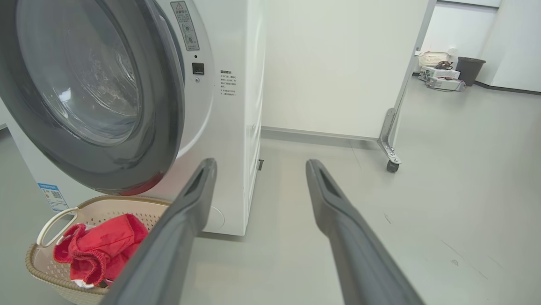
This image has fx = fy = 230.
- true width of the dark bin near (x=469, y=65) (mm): 220
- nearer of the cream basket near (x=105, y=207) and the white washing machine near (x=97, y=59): white washing machine
